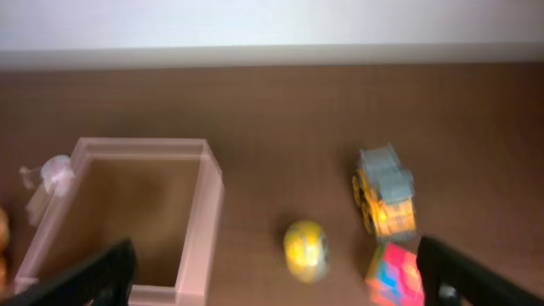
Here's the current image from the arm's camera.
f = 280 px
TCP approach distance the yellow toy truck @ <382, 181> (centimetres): 24.3
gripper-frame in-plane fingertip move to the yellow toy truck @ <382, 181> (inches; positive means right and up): 5.8, -4.5
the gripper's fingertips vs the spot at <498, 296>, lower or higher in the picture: higher
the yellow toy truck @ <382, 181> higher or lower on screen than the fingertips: higher
